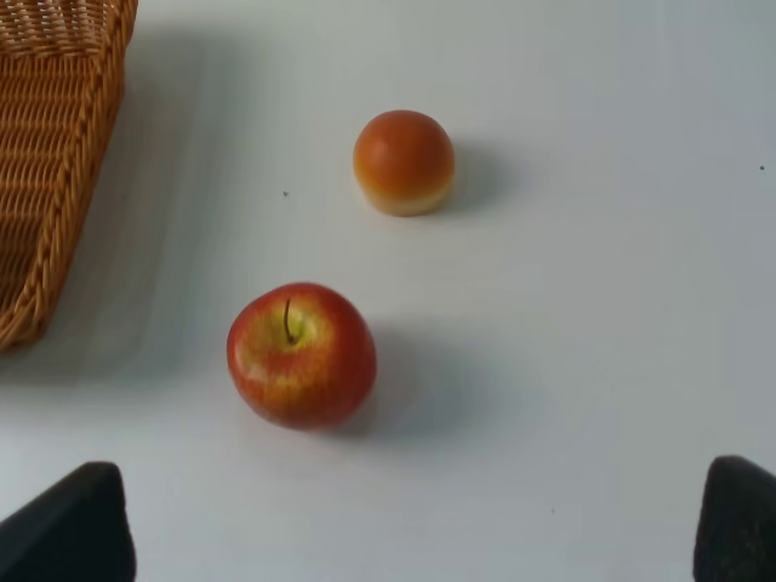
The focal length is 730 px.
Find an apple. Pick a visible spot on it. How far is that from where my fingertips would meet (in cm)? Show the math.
Where the fingertips would meet: at (413, 483), depth ≈ 12.0 cm
Apple: at (300, 344), depth ≈ 38.0 cm
Forward = object depth - fingertip depth = 38.0 - 12.0 = 26.0 cm
Right of the fingertips ≈ -4.9 cm
Down from the fingertips ≈ -0.5 cm
Distance = √(forward² + right² + down²) = √(26.0² + (-4.9)² + (-0.5)²) = 26.5 cm
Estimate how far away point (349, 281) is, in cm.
46.6
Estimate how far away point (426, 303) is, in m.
0.455
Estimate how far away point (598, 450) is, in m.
0.408
